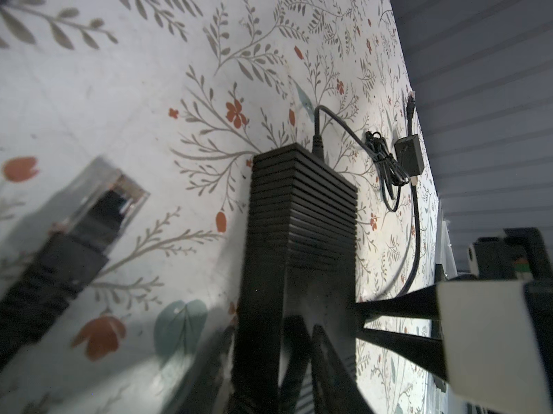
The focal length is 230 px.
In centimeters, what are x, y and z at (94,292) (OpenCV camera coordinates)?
(-5.3, 2.3, 6.7)

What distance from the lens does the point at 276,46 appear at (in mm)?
146

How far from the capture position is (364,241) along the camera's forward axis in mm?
218

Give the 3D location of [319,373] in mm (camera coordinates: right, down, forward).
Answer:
(14, 51, 76)

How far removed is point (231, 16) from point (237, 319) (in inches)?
5.48

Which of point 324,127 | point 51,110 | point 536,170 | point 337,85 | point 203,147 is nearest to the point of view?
point 51,110

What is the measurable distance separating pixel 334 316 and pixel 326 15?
0.749 feet

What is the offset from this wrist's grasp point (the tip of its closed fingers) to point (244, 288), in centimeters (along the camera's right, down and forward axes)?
(-1.2, -1.7, 0.8)

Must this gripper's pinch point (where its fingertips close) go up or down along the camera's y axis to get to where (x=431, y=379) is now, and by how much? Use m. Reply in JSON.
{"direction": "down", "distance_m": 0.189}

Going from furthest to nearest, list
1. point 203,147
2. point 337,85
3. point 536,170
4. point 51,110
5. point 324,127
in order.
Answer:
point 536,170
point 337,85
point 324,127
point 203,147
point 51,110

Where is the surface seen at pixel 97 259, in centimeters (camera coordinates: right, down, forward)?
(-4.8, 1.3, 6.1)

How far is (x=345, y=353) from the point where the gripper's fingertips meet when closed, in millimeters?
47

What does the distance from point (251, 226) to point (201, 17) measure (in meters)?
0.092

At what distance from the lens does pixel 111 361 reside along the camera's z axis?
0.068m

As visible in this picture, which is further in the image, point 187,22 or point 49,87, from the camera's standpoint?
point 187,22

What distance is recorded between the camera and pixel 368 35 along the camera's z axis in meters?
0.295

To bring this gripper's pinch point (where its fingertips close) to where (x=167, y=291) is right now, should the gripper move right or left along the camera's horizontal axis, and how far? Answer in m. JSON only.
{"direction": "left", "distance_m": 0.037}

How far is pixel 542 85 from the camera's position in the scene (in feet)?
1.353

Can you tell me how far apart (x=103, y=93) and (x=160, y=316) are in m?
0.071

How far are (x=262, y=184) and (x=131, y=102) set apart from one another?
59 millimetres

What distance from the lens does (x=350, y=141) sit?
0.716ft

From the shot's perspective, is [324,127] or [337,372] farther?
[324,127]

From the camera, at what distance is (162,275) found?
8.1 cm

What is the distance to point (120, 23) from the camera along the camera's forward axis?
0.079 meters

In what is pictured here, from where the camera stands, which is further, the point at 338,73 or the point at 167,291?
the point at 338,73

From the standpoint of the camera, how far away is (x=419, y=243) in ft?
1.169
